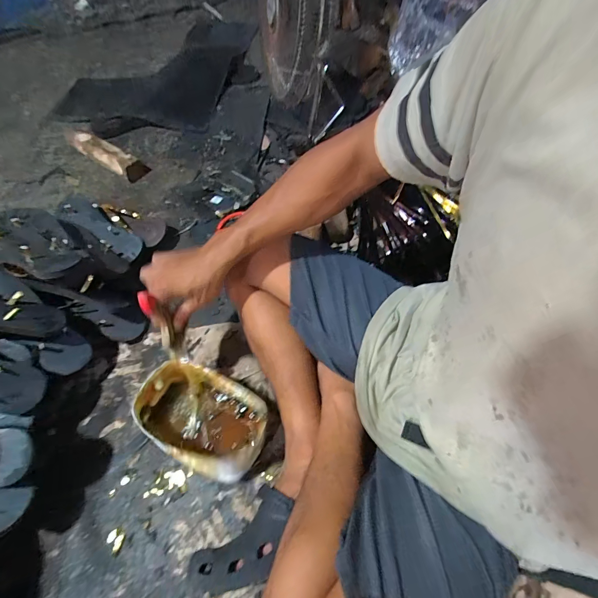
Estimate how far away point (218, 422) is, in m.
0.488
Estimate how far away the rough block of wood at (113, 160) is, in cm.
92.0
